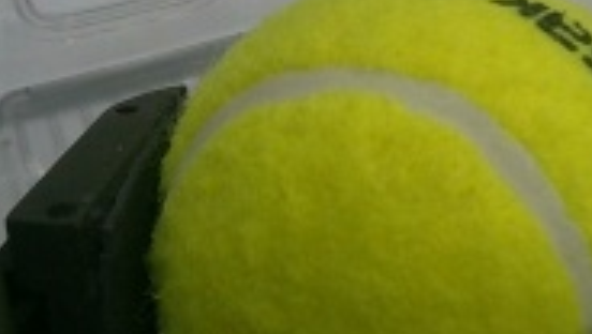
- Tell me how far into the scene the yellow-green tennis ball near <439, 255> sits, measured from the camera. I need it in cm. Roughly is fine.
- Approximately 6 centimetres.
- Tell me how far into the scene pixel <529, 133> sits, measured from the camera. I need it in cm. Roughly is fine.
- Approximately 6 centimetres.
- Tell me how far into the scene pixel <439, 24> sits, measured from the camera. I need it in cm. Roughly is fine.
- Approximately 6 centimetres.
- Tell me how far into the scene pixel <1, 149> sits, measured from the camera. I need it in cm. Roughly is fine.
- Approximately 22 centimetres.
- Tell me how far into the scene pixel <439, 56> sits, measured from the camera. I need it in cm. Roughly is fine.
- Approximately 6 centimetres.
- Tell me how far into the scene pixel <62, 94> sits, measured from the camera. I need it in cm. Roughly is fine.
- Approximately 23 centimetres.
